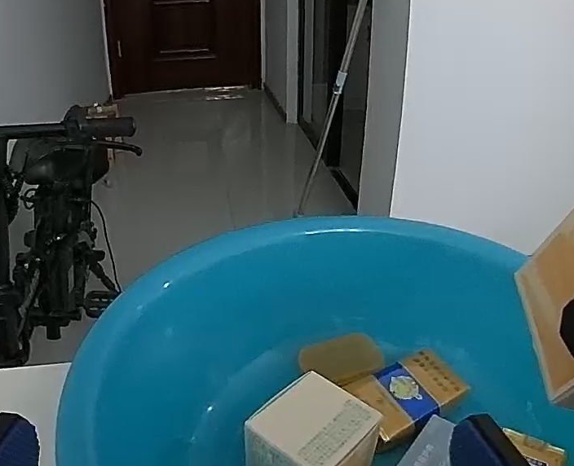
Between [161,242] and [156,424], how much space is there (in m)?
1.787

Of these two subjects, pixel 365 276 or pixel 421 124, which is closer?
pixel 365 276

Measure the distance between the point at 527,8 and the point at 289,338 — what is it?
55.85 inches

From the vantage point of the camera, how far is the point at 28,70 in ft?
5.894

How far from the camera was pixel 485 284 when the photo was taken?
0.357 m

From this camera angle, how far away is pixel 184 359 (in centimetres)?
31.0

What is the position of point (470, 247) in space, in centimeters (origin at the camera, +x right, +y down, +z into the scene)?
(14.1, 0.9, 36.5)

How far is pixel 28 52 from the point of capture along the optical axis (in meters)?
1.777

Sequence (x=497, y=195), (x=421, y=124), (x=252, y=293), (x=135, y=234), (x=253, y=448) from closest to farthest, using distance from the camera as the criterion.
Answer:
(x=253, y=448) < (x=252, y=293) < (x=421, y=124) < (x=497, y=195) < (x=135, y=234)

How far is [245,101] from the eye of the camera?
3.750 m

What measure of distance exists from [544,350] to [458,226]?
1.618 metres

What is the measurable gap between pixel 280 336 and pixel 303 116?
2.936m

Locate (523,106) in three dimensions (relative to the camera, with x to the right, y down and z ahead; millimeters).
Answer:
(769, -419, 1466)

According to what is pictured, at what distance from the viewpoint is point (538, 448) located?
272mm

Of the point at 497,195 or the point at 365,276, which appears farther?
the point at 497,195

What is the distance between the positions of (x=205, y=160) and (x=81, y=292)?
59.86 inches

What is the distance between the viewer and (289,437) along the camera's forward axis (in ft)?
0.837

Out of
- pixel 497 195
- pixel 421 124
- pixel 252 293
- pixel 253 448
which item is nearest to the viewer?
pixel 253 448

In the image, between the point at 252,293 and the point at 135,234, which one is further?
the point at 135,234

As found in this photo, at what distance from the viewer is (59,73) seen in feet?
7.522

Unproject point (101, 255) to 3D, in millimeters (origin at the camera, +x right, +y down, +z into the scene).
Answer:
(-596, 67, 1535)

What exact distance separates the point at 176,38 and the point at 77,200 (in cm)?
283.5

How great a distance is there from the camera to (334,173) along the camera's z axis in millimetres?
2541
